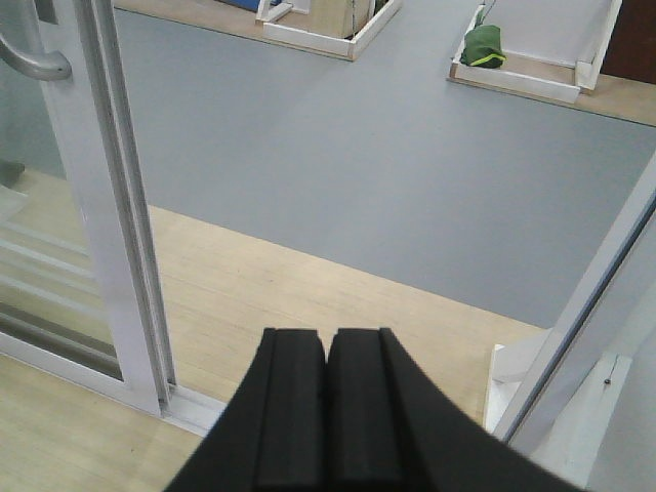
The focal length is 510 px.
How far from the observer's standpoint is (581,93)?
2.67m

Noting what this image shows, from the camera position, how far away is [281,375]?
0.10 m

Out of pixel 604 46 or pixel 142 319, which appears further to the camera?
pixel 604 46

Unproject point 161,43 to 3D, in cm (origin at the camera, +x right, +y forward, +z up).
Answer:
(-87.6, 269.9, 97.2)

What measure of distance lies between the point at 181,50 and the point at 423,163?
146.2cm

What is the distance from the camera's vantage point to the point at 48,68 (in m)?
0.58

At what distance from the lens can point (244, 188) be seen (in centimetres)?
176.8

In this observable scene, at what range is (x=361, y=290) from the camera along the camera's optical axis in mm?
1422

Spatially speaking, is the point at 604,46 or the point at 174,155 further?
the point at 604,46

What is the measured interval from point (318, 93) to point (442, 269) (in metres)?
1.22

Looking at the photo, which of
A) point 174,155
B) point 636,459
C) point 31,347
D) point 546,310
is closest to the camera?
point 636,459

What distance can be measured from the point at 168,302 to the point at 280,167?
73.7 cm

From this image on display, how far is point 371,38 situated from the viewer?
3011mm

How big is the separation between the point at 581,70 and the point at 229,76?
1912 mm

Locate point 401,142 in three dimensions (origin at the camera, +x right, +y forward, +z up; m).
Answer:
(0.304, 2.111, 0.353)

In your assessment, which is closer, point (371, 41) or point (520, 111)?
point (520, 111)

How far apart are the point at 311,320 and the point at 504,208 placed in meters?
0.89

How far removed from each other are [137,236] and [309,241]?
2.722 feet

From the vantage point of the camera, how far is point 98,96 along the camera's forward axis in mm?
617

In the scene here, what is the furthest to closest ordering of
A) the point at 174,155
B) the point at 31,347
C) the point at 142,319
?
the point at 174,155
the point at 31,347
the point at 142,319

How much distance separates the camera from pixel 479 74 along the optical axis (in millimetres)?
2616

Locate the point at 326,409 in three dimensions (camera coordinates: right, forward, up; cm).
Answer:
(0.0, 8.9, -3.2)

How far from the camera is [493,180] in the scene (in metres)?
1.96
